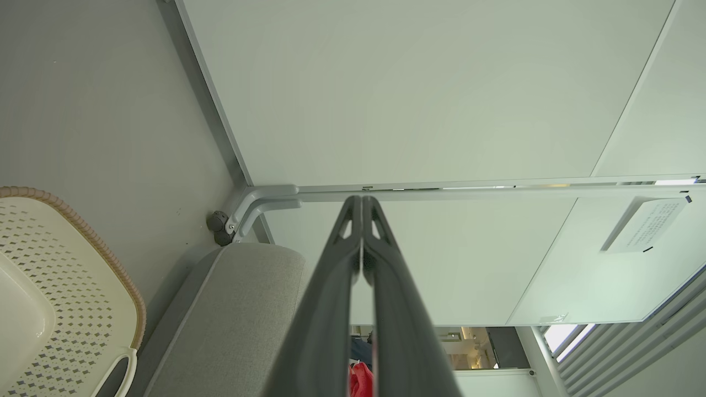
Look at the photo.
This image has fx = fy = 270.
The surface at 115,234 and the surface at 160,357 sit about 257 mm from each other.
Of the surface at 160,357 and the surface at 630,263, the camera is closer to the surface at 160,357.
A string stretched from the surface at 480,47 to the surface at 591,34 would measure 255 mm.
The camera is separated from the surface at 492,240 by 1050 mm.
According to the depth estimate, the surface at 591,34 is 608 mm from the camera.
